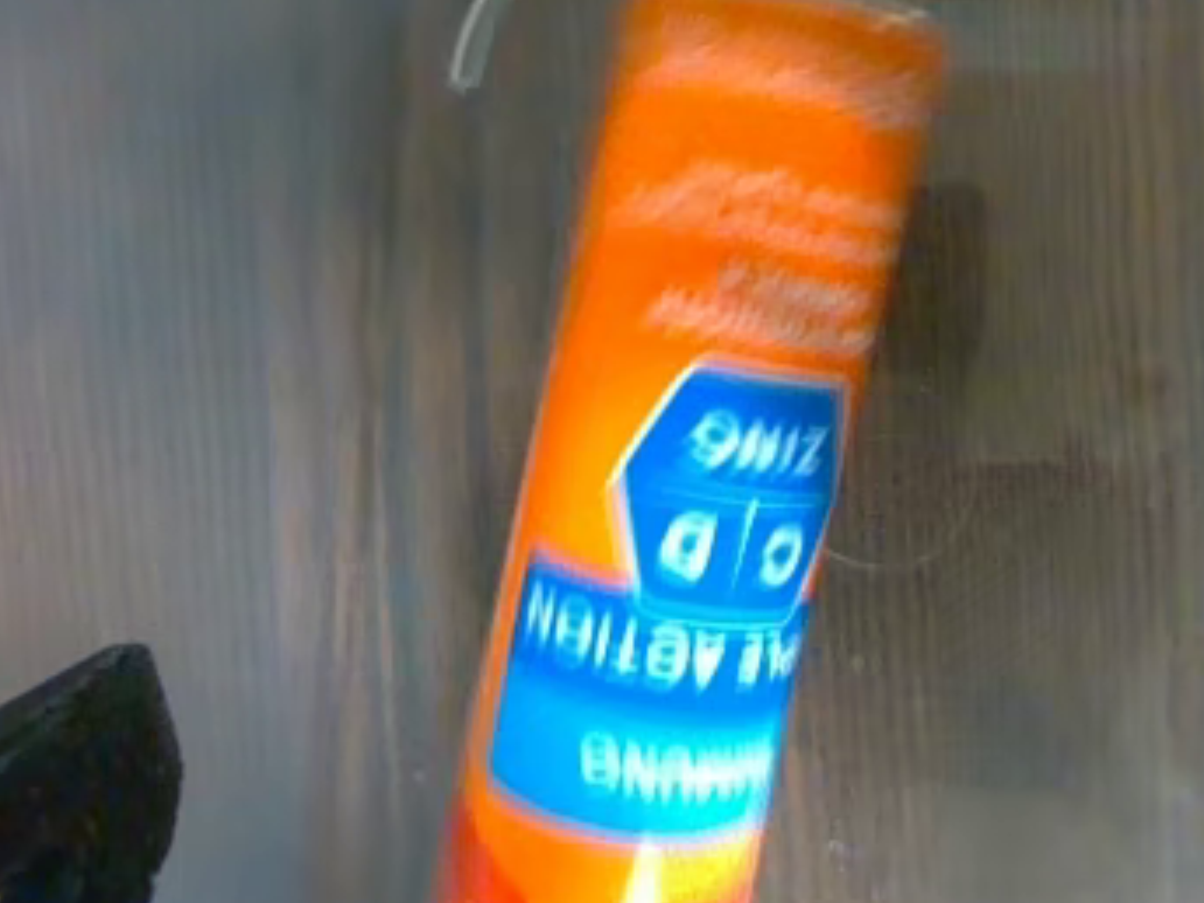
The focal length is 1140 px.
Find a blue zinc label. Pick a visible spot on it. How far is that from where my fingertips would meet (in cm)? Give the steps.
Where the fingertips would meet: at (712, 703), depth ≈ 9.5 cm
Blue zinc label: at (652, 663), depth ≈ 9.4 cm
Ahead = object depth − fingertip depth = 9.4 − 9.5 = -0.1 cm
Right of the fingertips ≈ -0.5 cm
Down from the fingertips ≈ -0.4 cm
Distance = √(ahead² + right² + down²) = √((-0.1)² + (-0.5)² + (-0.4)²) = 0.6 cm
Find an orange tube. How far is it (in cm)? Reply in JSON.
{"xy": [775, 68], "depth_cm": 9.2}
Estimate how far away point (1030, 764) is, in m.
0.124
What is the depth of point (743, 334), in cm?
9.3
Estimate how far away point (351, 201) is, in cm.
13.0
